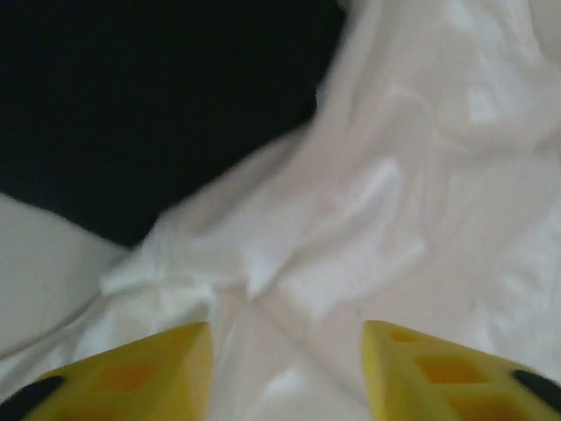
Want the white cloth near (408, 210) closer to the image centre? Push it from which side, right or left?
A) left B) right
Answer:
B
Right or left: which direction should I push the black garment near (133, 100) to widen its gap from the photo's centre line?
A) right B) left
Answer:
B
